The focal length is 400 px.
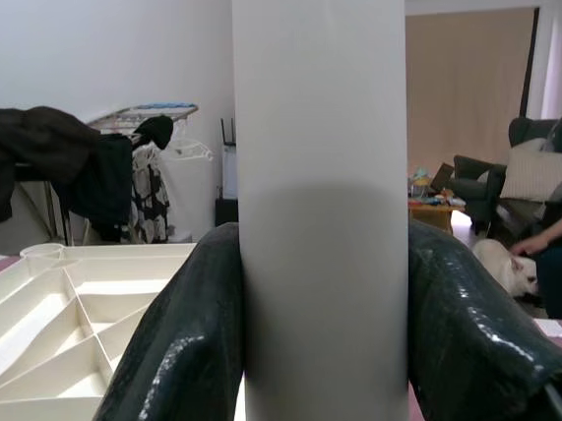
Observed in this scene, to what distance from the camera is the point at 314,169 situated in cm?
6.7

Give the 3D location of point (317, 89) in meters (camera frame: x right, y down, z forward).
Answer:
(0.006, -0.020, 0.065)

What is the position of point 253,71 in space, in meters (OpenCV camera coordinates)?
(-0.005, -0.025, 0.070)

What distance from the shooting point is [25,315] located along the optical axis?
15.69 inches

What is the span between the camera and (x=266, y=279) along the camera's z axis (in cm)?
7.2

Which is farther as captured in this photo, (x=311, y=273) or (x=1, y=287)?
(x=1, y=287)

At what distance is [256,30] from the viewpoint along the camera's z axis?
68 millimetres

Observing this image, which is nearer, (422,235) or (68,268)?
(422,235)

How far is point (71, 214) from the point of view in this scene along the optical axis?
93.5 cm

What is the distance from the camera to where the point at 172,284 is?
0.068 meters

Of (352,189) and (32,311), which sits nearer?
(352,189)

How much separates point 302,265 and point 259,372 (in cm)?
2.4

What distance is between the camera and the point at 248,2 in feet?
0.225

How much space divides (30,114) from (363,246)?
0.971 meters

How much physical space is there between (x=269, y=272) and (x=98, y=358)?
0.299 meters

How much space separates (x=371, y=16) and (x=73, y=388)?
33.1 cm

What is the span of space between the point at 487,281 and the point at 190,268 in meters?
0.049

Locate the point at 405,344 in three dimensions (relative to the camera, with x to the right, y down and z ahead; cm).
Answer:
(2.3, 2.5, 7.4)

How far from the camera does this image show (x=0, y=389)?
24.9cm

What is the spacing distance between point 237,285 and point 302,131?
1.16 inches

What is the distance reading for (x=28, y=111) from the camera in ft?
2.774
